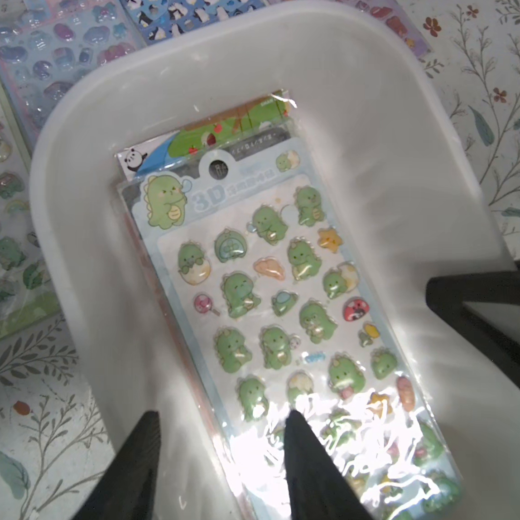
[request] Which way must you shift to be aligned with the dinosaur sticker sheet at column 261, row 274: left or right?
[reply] In this image, the dinosaur sticker sheet at column 261, row 274 sits on the gripper's right.
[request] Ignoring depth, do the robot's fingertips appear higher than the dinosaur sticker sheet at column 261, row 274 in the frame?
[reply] No.
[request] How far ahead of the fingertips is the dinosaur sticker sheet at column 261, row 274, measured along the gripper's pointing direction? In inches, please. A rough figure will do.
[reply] The along-axis distance from the fingertips to the dinosaur sticker sheet at column 261, row 274 works out to 3 in.
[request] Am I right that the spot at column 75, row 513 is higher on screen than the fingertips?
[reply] No.
